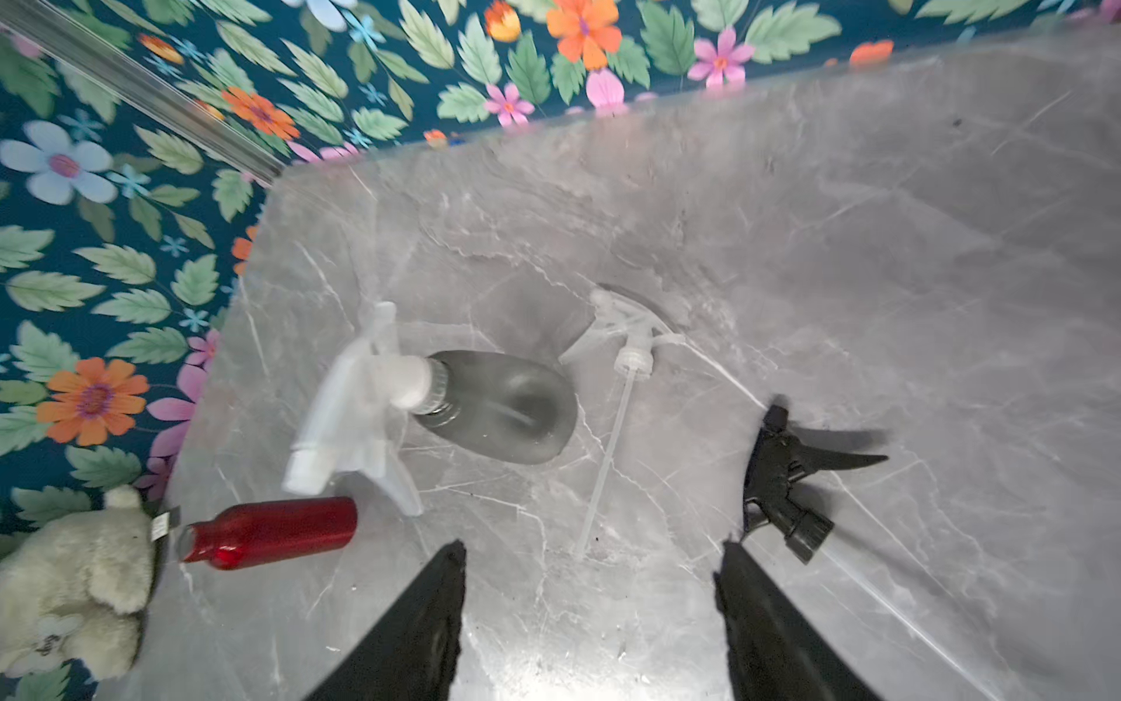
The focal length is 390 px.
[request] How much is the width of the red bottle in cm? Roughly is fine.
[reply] 5
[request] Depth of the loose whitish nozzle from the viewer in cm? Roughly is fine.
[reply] 33
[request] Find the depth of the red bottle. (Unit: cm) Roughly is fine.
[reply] 33
